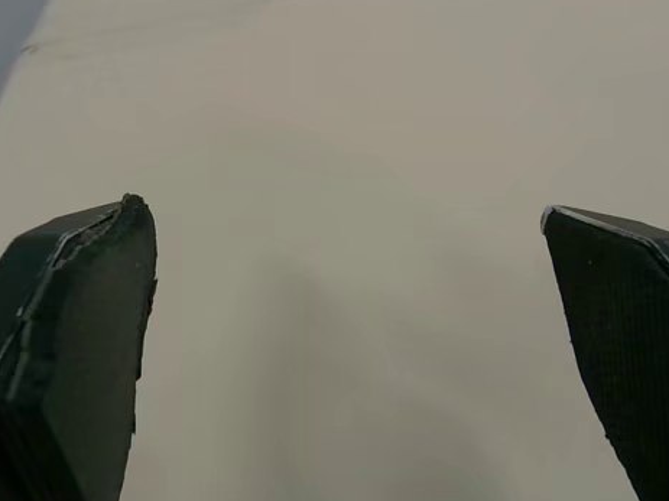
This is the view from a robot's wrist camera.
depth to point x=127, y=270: 3 inches
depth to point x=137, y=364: 3 inches
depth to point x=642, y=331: 3 inches
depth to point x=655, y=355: 3 inches
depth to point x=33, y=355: 2 inches
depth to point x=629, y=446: 3 inches
